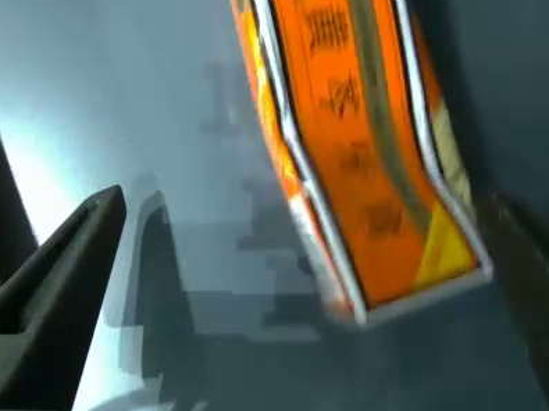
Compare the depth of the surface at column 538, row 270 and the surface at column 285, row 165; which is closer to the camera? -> the surface at column 538, row 270
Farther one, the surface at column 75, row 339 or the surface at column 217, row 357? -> the surface at column 217, row 357
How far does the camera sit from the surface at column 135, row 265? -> 14.9 cm
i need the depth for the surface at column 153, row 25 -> 15.2 cm
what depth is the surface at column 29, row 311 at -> 8.4 cm
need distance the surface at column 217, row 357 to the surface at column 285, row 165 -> 7.0 cm
